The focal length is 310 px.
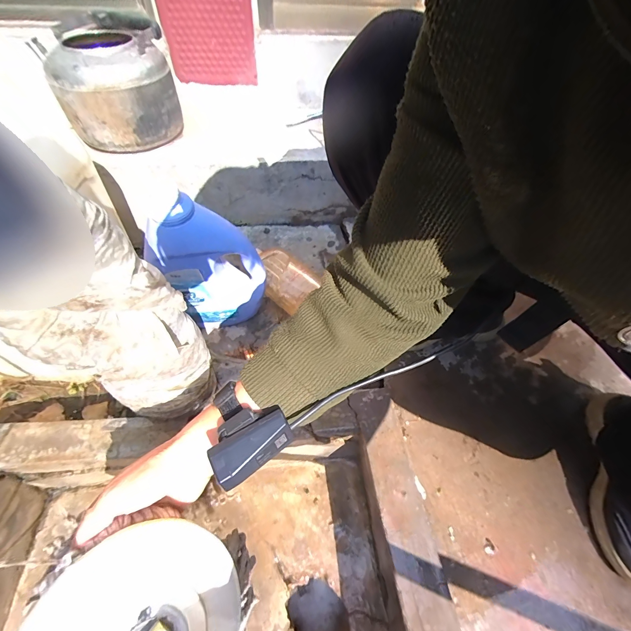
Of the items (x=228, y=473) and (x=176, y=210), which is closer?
(x=228, y=473)

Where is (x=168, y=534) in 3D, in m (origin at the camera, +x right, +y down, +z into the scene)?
(-0.125, 0.186, 0.260)

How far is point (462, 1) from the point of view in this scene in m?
0.152

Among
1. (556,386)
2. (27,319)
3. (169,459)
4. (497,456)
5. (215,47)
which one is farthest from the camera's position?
(215,47)

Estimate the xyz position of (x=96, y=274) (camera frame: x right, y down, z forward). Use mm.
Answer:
(-160, -30, 224)

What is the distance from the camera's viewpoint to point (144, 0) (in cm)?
66.3

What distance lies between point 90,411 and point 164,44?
2.533 ft

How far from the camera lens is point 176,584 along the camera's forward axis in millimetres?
245

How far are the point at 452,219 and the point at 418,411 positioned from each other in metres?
0.380

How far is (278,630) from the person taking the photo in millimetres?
447

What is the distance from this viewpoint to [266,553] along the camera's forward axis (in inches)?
19.76

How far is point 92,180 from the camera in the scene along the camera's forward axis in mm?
474

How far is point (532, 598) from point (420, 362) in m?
0.350

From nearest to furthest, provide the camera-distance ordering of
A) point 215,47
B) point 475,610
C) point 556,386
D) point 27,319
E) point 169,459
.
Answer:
point 27,319, point 169,459, point 475,610, point 556,386, point 215,47

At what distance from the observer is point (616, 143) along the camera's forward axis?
13.2 cm

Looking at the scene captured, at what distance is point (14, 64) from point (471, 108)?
952mm

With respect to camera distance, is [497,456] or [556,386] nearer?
[497,456]

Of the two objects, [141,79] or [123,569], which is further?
[141,79]

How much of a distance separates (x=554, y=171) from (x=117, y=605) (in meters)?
0.396

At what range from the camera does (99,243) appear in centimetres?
22.0

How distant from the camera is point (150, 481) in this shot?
266 millimetres

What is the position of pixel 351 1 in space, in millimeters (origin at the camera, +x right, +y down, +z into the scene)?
(81, -713, 694)

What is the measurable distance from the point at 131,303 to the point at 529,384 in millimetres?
623
